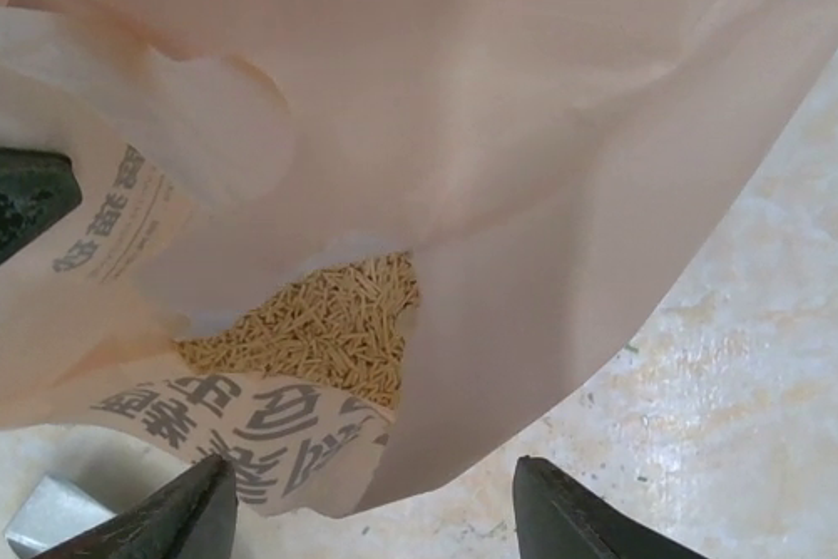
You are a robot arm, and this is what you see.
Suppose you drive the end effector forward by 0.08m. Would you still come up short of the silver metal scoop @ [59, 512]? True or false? true
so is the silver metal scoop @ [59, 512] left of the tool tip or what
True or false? true
